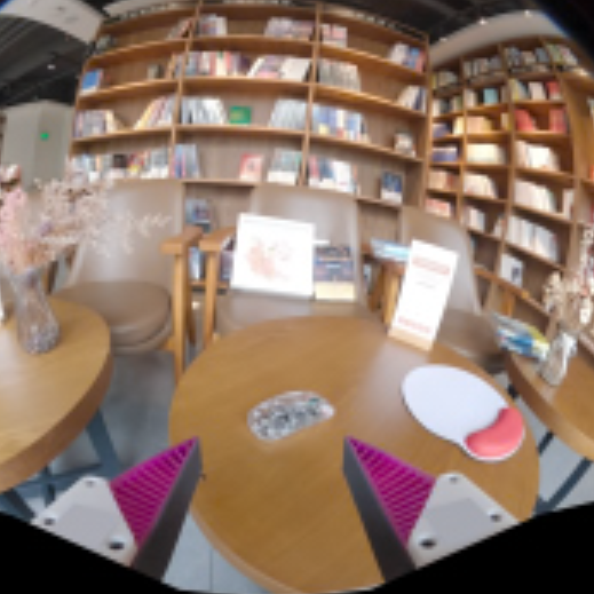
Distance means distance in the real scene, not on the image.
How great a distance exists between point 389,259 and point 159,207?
88.6cm

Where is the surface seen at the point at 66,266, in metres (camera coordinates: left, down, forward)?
(1.585, -0.266, 1.634)

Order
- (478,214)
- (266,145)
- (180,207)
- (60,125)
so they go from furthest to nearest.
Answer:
(60,125)
(478,214)
(266,145)
(180,207)

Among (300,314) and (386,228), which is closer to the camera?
(300,314)

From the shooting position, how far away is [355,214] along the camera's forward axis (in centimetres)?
122.0

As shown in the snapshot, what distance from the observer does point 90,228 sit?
378 millimetres

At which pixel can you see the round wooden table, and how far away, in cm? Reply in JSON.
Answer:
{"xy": [269, 496], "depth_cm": 25.6}

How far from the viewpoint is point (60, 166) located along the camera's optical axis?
3698 millimetres

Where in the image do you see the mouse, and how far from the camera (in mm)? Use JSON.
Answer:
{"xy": [293, 413], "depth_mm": 377}

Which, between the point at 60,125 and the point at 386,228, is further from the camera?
the point at 60,125

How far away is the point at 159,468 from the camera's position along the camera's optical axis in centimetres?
10.6

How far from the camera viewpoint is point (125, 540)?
0.173 feet

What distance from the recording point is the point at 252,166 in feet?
6.809

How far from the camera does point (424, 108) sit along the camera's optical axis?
70.88 inches

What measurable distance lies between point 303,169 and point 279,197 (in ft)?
2.867

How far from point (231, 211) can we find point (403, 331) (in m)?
1.880

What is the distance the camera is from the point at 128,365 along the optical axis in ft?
4.168

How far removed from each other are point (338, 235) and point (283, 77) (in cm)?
132.7

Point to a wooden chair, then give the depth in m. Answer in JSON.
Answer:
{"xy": [180, 293], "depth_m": 0.889}

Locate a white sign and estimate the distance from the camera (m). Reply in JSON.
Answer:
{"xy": [424, 290], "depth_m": 0.609}

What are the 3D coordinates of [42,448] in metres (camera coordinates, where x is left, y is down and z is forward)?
(0.311, 0.177, 0.229)
